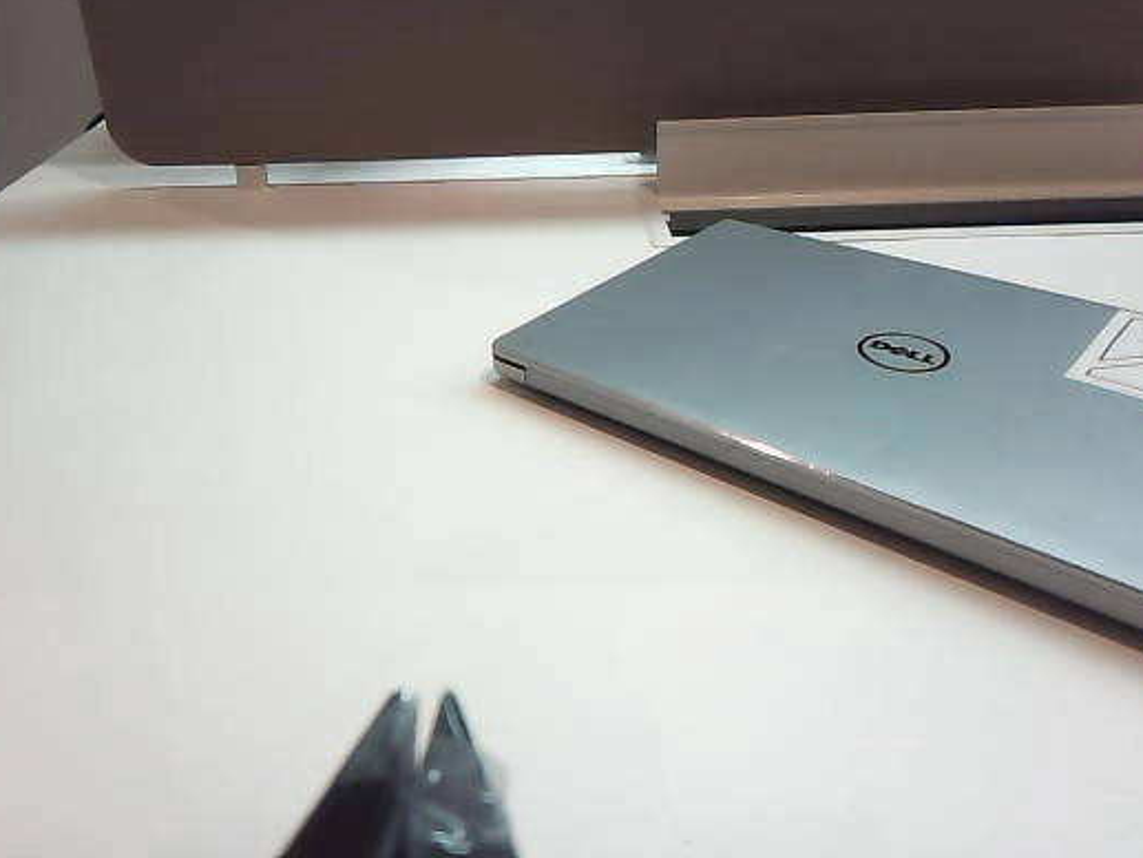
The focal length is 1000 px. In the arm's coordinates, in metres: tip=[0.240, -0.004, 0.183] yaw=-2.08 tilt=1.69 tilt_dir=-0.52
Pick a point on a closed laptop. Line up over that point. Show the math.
Closed laptop: at (900, 396)
Going straight down, the gripper lands: below the image
Offset right in the image ≈ 0.165 m
Offset up in the image ≈ 0.320 m
Image right, in the arm's axes = (cos(yaw), sin(yaw)) = (cos(-2.08), sin(-2.08)) = (-0.487, -0.873)
Image up, in the arm's axes = (-sin(yaw), cos(yaw)) = (0.873, -0.487)
Move = offset right × image right + offset up × image up = 0.165 × (-0.487, -0.873) + 0.320 × (0.873, -0.487) = (0.199, -0.300) m
New position = tip + move = (0.240, -0.004) + (0.199, -0.300) = (0.439, -0.304) m
Length of the move = √(0.199² + (-0.300)²) = 0.360 m
Already lined up (within 0.02 m)? 0.360 ≥ 0.02, so no
